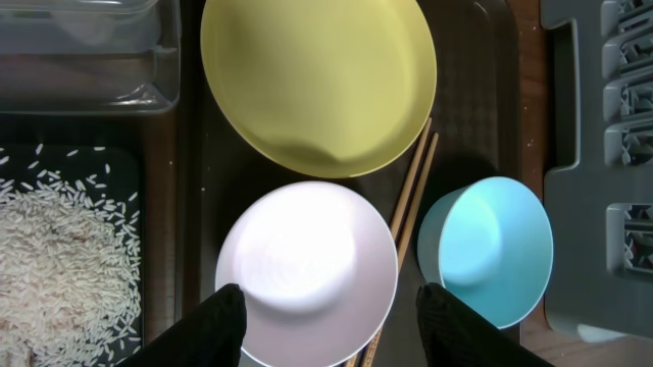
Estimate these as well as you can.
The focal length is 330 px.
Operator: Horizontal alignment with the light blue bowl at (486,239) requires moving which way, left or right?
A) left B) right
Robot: B)
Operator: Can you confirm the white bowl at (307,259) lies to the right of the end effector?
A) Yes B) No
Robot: B)
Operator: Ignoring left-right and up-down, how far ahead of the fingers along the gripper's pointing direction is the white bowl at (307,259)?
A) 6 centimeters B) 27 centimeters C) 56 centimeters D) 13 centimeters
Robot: D)
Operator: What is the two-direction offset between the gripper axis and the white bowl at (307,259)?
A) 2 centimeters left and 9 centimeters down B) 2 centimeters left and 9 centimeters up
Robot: A)
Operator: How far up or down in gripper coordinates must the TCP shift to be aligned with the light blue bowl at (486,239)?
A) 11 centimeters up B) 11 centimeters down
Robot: B)
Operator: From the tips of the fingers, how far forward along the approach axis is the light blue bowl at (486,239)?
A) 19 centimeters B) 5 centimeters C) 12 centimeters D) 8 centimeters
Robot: A)
